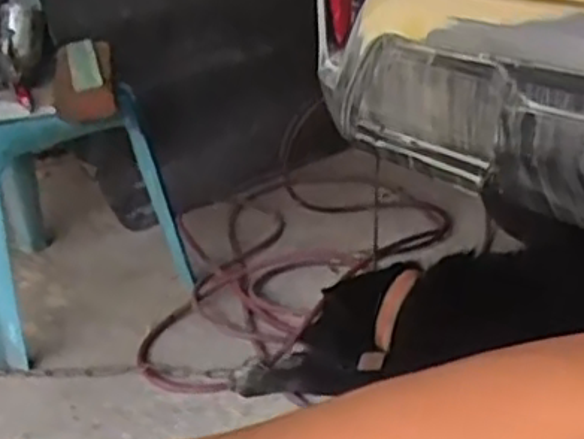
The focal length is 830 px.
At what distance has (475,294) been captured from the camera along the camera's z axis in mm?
1277

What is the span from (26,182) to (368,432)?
5.195 ft

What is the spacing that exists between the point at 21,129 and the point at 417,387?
43.83 inches

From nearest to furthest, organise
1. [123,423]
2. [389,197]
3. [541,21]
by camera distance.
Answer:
[541,21]
[123,423]
[389,197]

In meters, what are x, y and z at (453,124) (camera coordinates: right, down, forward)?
(0.169, -0.097, 0.864)

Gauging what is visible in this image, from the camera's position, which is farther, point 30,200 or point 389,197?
point 389,197

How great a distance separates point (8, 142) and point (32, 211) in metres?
0.53

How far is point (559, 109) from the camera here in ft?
2.56

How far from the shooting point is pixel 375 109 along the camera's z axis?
98.6 cm

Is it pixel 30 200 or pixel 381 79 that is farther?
pixel 30 200

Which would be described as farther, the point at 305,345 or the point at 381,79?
the point at 305,345

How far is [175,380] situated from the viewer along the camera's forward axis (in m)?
1.39

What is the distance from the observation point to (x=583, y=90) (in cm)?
74.7

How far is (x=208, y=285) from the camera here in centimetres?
162.7

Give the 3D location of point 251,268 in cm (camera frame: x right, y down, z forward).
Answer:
(-7.8, 10.3, 172.8)

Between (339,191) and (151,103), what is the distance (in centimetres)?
48.9

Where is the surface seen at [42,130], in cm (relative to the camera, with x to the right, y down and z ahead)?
(-38.2, -13.2, 137.7)

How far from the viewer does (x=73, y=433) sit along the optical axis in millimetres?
1340

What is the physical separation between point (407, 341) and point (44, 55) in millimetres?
881

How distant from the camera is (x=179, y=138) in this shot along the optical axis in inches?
81.87

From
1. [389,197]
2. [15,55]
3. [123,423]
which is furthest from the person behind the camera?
[389,197]

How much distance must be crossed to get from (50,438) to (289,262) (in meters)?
0.60

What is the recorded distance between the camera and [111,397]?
1375 millimetres
